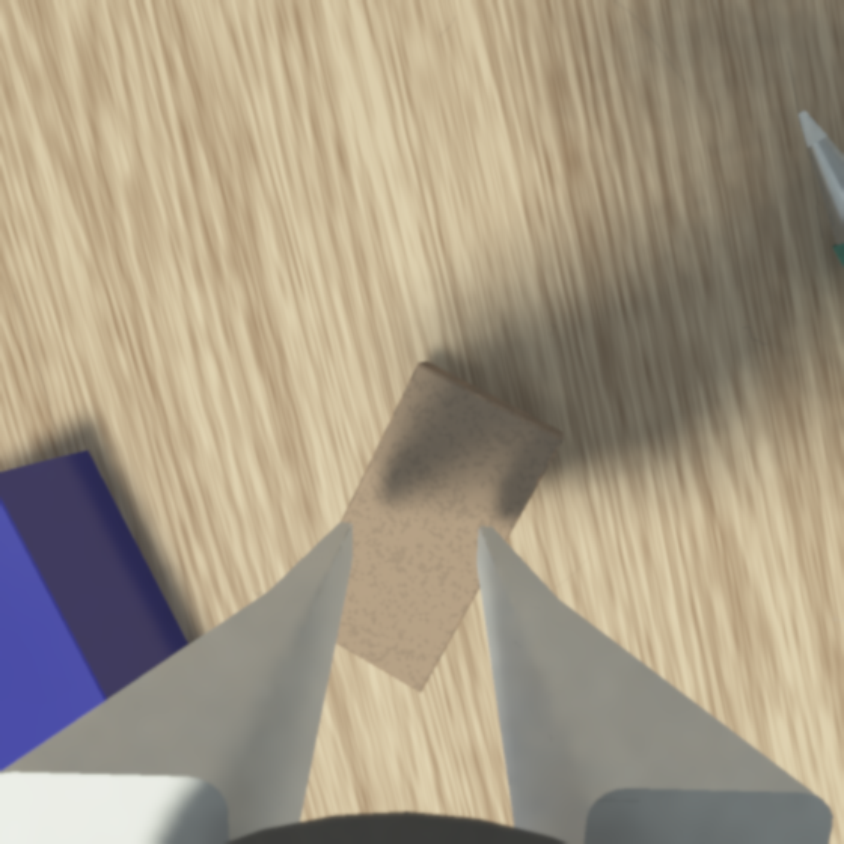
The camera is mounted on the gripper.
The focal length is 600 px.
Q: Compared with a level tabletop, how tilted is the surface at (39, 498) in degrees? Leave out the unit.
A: 90
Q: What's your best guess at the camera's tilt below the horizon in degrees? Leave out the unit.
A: 76
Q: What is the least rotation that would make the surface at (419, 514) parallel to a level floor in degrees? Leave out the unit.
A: 0
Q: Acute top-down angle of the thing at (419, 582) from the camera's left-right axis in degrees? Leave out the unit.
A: 63
